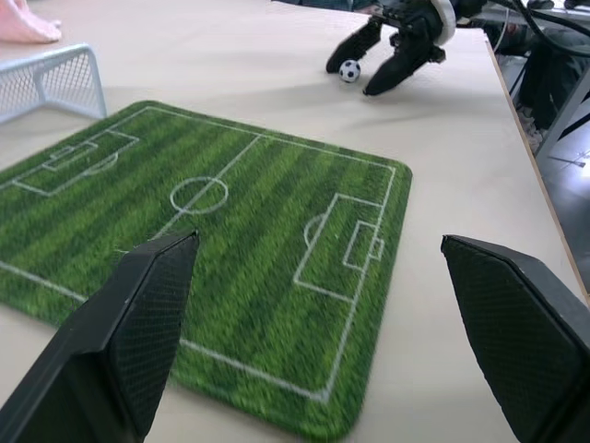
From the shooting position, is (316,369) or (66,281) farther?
(66,281)

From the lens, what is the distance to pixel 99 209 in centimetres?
20.9

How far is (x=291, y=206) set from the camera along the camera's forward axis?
22.4 cm

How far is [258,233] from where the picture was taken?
20.2 centimetres

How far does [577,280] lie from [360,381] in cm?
14.0

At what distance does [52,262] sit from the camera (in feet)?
0.574

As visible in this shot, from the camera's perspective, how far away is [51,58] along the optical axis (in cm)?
28.7

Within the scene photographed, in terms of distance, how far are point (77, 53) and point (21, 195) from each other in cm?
14.6

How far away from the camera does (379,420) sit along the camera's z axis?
5.23 inches

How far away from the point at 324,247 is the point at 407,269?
0.149 feet

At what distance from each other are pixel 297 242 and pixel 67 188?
0.148 m

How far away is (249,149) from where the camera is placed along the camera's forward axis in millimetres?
277

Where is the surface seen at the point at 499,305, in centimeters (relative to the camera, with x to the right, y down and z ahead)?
(4.3, 1.7, 7.6)

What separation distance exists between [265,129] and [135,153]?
0.104 meters

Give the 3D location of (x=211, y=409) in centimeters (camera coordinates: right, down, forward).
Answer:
(-3.0, 6.8, 13.1)

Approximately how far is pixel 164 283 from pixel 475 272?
0.236 ft

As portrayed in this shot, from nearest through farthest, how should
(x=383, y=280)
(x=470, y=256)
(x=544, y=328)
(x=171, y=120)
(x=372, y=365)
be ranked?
(x=544, y=328), (x=470, y=256), (x=372, y=365), (x=383, y=280), (x=171, y=120)

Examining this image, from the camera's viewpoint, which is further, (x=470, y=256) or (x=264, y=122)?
(x=264, y=122)

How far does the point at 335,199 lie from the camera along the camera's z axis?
232 millimetres

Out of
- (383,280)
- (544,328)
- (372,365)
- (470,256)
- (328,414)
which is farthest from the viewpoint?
(383,280)

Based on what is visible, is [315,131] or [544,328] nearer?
[544,328]

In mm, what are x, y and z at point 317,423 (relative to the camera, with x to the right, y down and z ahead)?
(8, 70, 127)

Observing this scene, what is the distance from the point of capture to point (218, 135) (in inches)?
11.45
